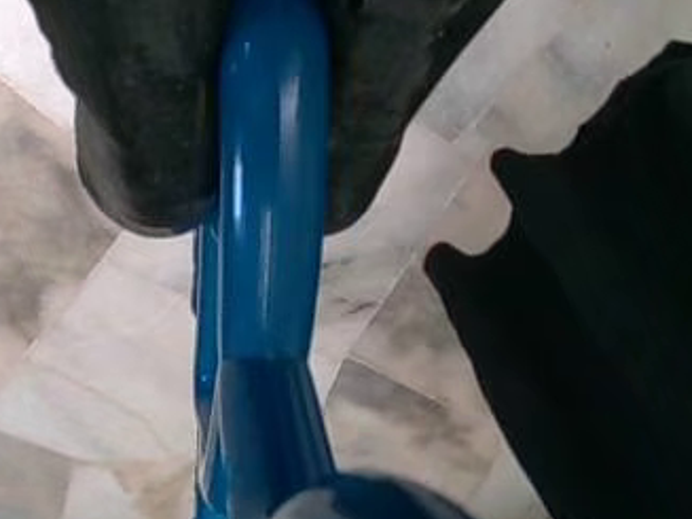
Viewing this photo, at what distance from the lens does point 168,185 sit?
0.080 m

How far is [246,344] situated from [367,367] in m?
1.058

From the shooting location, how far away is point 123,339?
3.266 feet

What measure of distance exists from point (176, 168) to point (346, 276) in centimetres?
94.2

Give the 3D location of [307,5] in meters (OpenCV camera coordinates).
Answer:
(-0.003, -0.019, 0.065)

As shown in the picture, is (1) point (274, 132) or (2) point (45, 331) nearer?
(1) point (274, 132)

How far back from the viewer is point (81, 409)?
1.049 m

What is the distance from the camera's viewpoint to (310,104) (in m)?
0.068

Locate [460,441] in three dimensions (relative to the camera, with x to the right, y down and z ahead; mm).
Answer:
(160, 265, 1270)

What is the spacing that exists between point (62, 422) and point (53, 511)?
188mm

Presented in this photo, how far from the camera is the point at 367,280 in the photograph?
1.031 metres

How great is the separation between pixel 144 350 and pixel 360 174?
3.180 feet

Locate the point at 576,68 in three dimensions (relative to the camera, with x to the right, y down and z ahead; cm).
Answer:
(23.6, -20.0, 93.0)

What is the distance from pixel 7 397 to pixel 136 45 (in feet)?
3.415

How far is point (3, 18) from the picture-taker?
731mm

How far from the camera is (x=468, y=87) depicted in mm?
908

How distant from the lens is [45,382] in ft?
3.295

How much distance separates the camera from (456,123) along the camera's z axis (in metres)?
0.930
